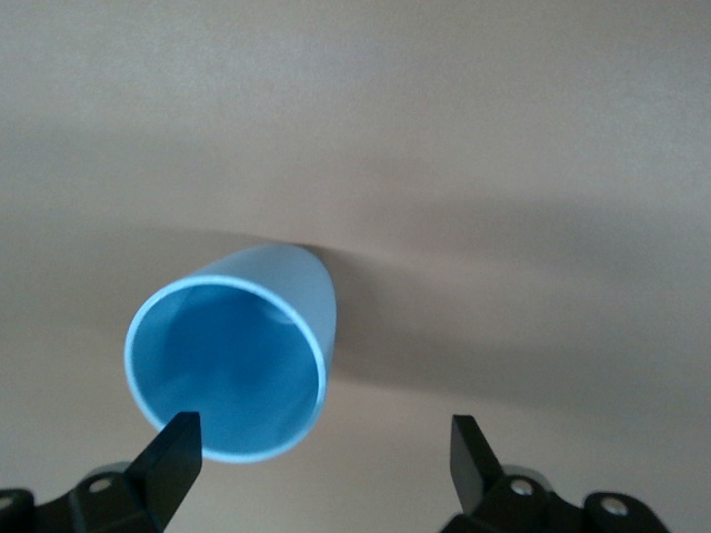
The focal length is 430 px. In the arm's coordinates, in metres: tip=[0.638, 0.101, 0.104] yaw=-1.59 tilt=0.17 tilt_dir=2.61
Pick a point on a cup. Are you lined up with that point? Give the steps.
Cup: at (230, 368)
Spot straight below the gripper: (352, 323)
Gap right in the picture ≈ -0.058 m
Gap up in the picture ≈ -0.005 m
Picture right, in the arm's axes = (cos(yaw), sin(yaw)) = (cos(-1.59), sin(-1.59)) = (-0.019, -1.000)
Picture up, in the arm's axes = (-sin(yaw), cos(yaw)) = (1.000, -0.019)
Move = gap right · picture right + gap up · picture up = -0.058 · (-0.019, -1.000) + (-0.005) · (1.000, -0.019) = (-0.004, 0.058) m
New position = tip + move = (0.638, 0.101) + (-0.004, 0.058) = (0.634, 0.159) m
Length of the move = √((-0.004)² + 0.058²) = 0.058 m
Lined up (within 0.02 m)? 0.058 ≥ 0.02, so no
